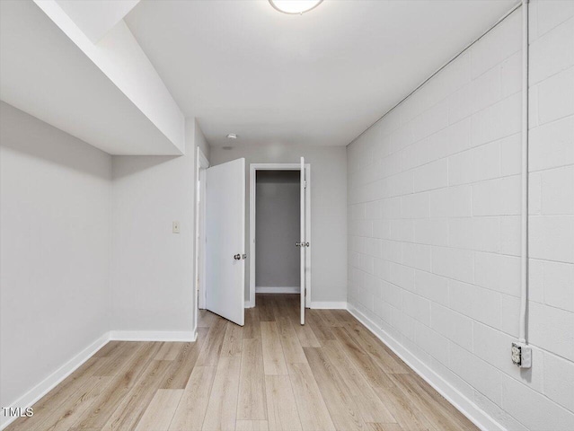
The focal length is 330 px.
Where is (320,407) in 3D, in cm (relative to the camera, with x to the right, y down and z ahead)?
(21, 124, 212)

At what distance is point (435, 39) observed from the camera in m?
1.95

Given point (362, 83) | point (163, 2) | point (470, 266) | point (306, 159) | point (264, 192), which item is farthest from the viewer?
point (264, 192)

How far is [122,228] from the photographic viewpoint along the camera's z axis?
335cm

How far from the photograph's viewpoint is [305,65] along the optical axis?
2260mm

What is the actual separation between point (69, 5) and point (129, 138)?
1.55 meters

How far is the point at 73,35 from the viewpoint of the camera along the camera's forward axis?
1.25 meters

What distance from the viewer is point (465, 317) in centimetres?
204

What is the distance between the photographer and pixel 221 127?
370 cm

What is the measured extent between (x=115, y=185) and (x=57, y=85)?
6.18 ft

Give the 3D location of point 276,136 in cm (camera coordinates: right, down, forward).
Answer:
(-14, -100, 413)

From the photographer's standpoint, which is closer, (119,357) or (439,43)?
(439,43)

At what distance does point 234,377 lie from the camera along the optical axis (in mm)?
2508

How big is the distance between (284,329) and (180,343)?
1.12m

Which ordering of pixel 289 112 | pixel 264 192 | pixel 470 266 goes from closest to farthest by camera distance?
pixel 470 266 < pixel 289 112 < pixel 264 192

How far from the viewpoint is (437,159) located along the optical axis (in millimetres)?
2358

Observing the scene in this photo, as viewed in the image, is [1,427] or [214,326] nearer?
[1,427]

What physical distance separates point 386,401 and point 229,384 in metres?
1.10

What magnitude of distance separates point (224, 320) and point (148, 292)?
1043 millimetres

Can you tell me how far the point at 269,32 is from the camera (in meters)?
1.87

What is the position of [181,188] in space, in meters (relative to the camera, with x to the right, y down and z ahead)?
(-1.07, -0.28, 3.34)

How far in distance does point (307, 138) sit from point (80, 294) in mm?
3015

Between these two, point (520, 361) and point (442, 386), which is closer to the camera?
point (520, 361)
